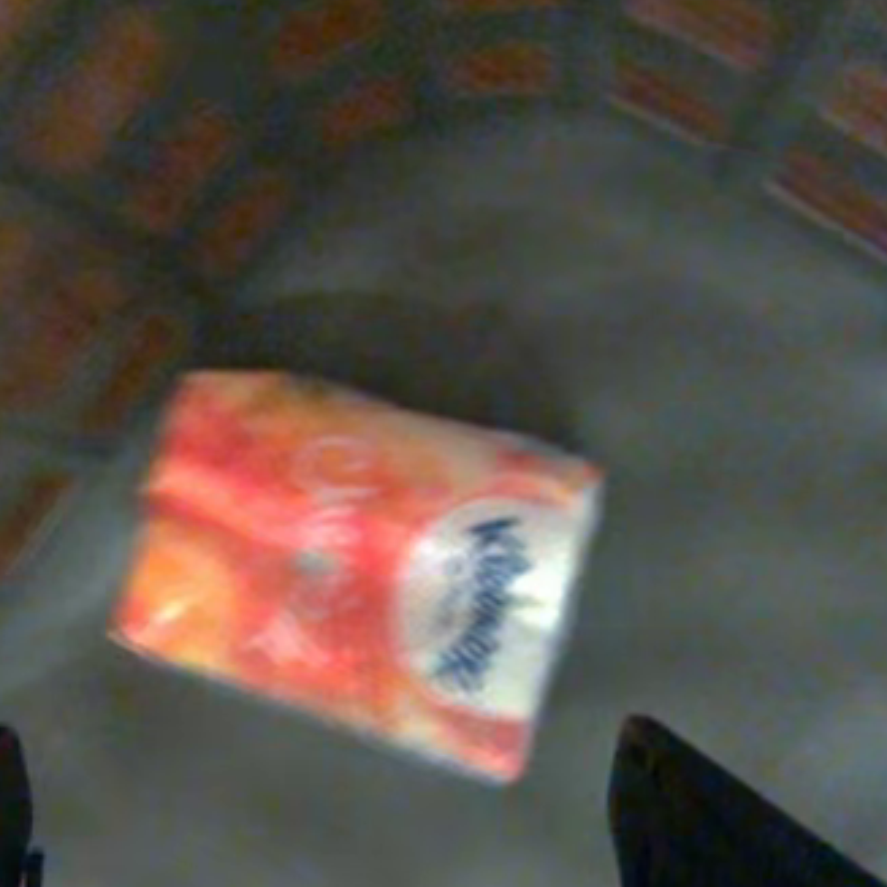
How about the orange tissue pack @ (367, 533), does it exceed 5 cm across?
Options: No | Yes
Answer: Yes
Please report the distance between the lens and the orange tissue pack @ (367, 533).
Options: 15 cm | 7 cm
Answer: 15 cm
